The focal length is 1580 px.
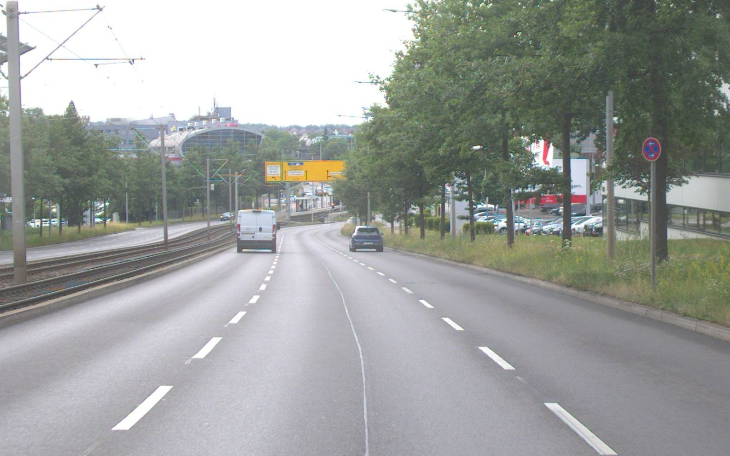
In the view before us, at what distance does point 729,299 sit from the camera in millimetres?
23455

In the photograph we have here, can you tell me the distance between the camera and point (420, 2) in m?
66.5

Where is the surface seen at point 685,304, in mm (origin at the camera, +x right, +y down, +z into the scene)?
(4944, 1173, 24344)

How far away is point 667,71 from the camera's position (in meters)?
30.6

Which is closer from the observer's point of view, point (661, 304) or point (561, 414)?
point (561, 414)

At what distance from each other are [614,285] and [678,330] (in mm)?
9045

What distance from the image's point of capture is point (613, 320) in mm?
24594

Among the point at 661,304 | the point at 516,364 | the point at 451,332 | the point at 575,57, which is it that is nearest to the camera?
the point at 516,364

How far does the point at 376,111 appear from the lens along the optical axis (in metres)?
79.3

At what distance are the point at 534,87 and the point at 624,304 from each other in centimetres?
503

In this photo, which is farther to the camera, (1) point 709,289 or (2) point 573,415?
(1) point 709,289

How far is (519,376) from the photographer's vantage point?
15.5m

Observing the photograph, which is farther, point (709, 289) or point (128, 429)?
point (709, 289)

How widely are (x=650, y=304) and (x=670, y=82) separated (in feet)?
24.2

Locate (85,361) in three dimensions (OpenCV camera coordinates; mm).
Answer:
(-2933, 1394, 16552)

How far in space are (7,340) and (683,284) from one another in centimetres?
1147

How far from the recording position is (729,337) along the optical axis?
2069 centimetres

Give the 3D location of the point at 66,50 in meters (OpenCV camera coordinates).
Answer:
(-7.96, -4.71, 42.19)

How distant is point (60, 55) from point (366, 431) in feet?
107

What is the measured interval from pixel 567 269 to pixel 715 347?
18069 millimetres

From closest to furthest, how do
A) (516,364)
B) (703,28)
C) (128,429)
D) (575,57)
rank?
(128,429) → (516,364) → (703,28) → (575,57)

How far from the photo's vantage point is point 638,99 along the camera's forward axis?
111 feet

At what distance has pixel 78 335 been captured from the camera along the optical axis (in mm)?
19989
